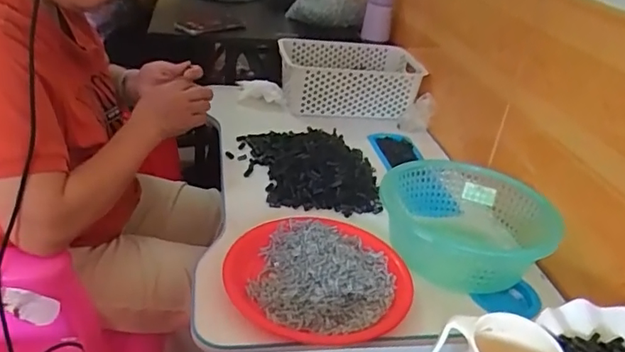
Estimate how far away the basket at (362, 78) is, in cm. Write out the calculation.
Edge pixels: (282, 67), (428, 73)
Physical size ≈ 32.4 cm
Size in the image = sqrt((428 - 282)^2 + (73 - 67)^2) = 146 px
Focal length ≈ 530 px
Distance from the camera = focal length * physical size / size in the image = 530 * 32.4 / 146 = 117.6 cm
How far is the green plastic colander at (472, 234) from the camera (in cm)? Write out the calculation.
Edge pixels: (389, 226), (565, 226)
Physical size ≈ 24.7 cm
Size in the image = 565 - 389 = 176 px
Distance from the camera = focal length * physical size / size in the image = 530 * 24.7 / 176 = 74.4 cm
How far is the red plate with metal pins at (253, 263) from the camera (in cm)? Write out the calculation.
Edge pixels: (222, 265), (413, 297)
Physical size ≈ 24.2 cm
Size in the image = sqrt((413 - 222)^2 + (297 - 265)^2) = 194 px
Distance from the camera = focal length * physical size / size in the image = 530 * 24.2 / 194 = 66.1 cm
